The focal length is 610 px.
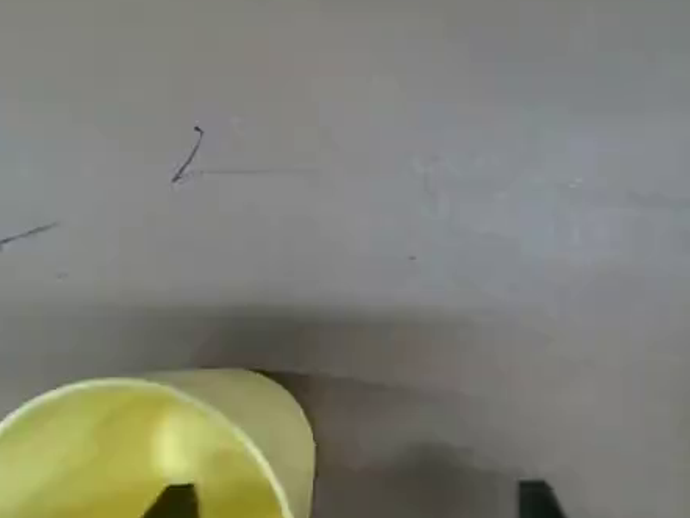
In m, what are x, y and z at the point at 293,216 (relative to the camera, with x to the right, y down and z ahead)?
(-0.017, -0.014, 0.207)

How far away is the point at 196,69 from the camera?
21.3cm

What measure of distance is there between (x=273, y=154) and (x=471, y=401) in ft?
0.35

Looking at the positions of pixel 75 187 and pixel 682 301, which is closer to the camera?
pixel 682 301

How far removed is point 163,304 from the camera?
0.21 metres

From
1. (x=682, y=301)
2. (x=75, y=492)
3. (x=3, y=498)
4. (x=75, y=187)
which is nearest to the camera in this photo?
(x=3, y=498)

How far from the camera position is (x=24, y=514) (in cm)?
14.6

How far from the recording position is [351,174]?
20.6cm

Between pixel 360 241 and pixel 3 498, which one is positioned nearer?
pixel 3 498

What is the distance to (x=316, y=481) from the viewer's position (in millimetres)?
204

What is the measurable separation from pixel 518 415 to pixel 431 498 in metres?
0.04

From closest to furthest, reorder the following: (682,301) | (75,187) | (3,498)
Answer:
(3,498) → (682,301) → (75,187)

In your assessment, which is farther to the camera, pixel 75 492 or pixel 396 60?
pixel 396 60

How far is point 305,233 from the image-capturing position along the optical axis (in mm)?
207

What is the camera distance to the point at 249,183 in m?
0.21

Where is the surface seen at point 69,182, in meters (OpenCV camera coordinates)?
(-0.094, -0.026, 0.217)

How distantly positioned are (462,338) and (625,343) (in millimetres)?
54

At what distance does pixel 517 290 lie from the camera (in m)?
0.20

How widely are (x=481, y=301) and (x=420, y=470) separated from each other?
6.1 cm

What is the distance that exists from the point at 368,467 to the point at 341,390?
2.7 centimetres

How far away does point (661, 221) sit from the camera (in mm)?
193

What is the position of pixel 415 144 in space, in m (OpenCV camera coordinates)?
(0.024, -0.038, 0.203)

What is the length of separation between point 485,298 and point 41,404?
5.15 inches
